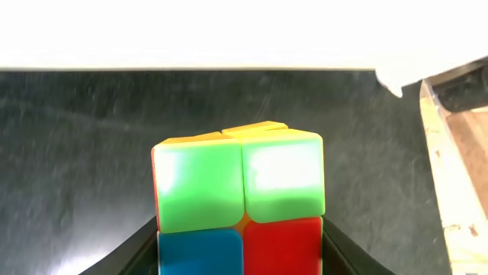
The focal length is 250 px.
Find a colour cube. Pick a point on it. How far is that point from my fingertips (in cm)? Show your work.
Where the fingertips would meet: at (243, 216), depth: about 9.9 cm
Colour cube: at (239, 176), depth: about 7.6 cm
Ahead = object depth - fingertip depth = 7.6 - 9.9 = -2.3 cm
Right of the fingertips: about -0.1 cm
Down from the fingertips: about -2.0 cm
Distance = sqrt(ahead^2 + right^2 + down^2) = sqrt((-2.3)^2 + (-0.1)^2 + (-2.0)^2) = 3.0 cm
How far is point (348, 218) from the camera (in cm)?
27.8
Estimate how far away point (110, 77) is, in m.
0.236
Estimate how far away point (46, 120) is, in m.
0.218
